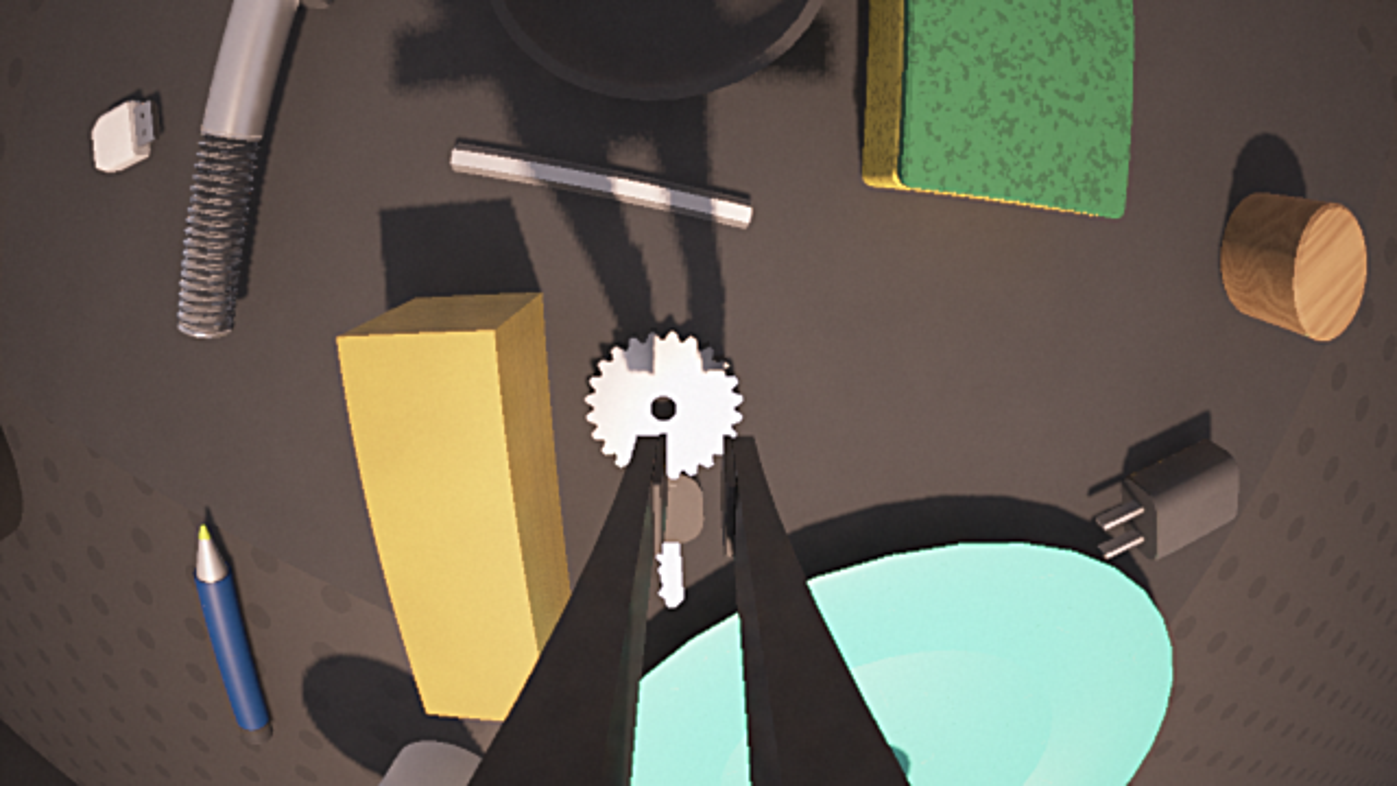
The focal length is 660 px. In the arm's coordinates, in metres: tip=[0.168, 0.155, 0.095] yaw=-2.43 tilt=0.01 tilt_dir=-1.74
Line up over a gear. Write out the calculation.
Gear: pixel (675, 378)
Going straight down, the gripper lands at: (694, 411)
Gap right in the picture ≈ -0.006 m
Gap up in the picture ≈ 0.009 m
Picture right, in the arm's axes = (cos(yaw), sin(yaw)) = (cos(-2.43), sin(-2.43)) = (-0.757, -0.653)
Picture up, in the arm's axes = (-sin(yaw), cos(yaw)) = (0.653, -0.757)
Move = gap right · picture right + gap up · picture up = -0.006 · (-0.757, -0.653) + 0.009 · (0.653, -0.757) = (0.010, -0.003) m
Goal = tip + move = (0.168, 0.155) + (0.010, -0.003) = (0.178, 0.152) m
Length of the move = √(0.010² + (-0.003)²) = 0.010 m
Lined up before the move (within 0.02 m)? 0.010 < 0.02, so yes
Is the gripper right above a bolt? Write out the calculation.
Bolt: pixel (230, 160)
Going straight down, the gripper lands at: (694, 411)
Gap right in the picture ≈ -0.129 m
Gap up in the picture ≈ 0.077 m
Picture right, in the arm's axes = (cos(yaw), sin(yaw)) = (cos(-2.43), sin(-2.43)) = (-0.757, -0.653)
Picture up, in the arm's axes = (-sin(yaw), cos(yaw)) = (0.653, -0.757)
Move = gap right · picture right + gap up · picture up = -0.129 · (-0.757, -0.653) + 0.077 · (0.653, -0.757) = (0.148, 0.026) m
Goal = tip + move = (0.168, 0.155) + (0.148, 0.026) = (0.316, 0.181) m
Length of the move = √(0.148² + 0.026²) = 0.150 m
Lined up (within 0.02 m)? 0.150 ≥ 0.02, so no
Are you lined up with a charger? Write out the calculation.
Charger: pixel (1175, 501)
Going straight down, the gripper lands at: (694, 411)
Gap right in the picture ≈ 0.160 m
Gap up in the picture ≈ -0.026 m
Picture right, in the arm's axes = (cos(yaw), sin(yaw)) = (cos(-2.43), sin(-2.43)) = (-0.757, -0.653)
Picture up, in the arm's axes = (-sin(yaw), cos(yaw)) = (0.653, -0.757)
Move = gap right · picture right + gap up · picture up = 0.160 · (-0.757, -0.653) + (-0.026) · (0.653, -0.757) = (-0.138, -0.085) m
Goal = tip + move = (0.168, 0.155) + (-0.138, -0.085) = (0.030, 0.070) m
Length of the move = √((-0.138)² + (-0.085)²) = 0.162 m
Lined up (within 0.02 m)? 0.162 ≥ 0.02, so no
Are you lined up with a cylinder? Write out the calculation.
Cylinder: pixel (1295, 263)
Going straight down, the gripper lands at: (694, 411)
Gap right in the picture ≈ 0.181 m
Gap up in the picture ≈ 0.058 m
Picture right, in the arm's axes = (cos(yaw), sin(yaw)) = (cos(-2.43), sin(-2.43)) = (-0.757, -0.653)
Picture up, in the arm's axes = (-sin(yaw), cos(yaw)) = (0.653, -0.757)
Move = gap right · picture right + gap up · picture up = 0.181 · (-0.757, -0.653) + 0.058 · (0.653, -0.757) = (-0.099, -0.162) m
Goal = tip + move = (0.168, 0.155) + (-0.099, -0.162) = (0.069, -0.007) m
Length of the move = √((-0.099)² + (-0.162)²) = 0.190 m
Lined up (within 0.02 m)? 0.190 ≥ 0.02, so no
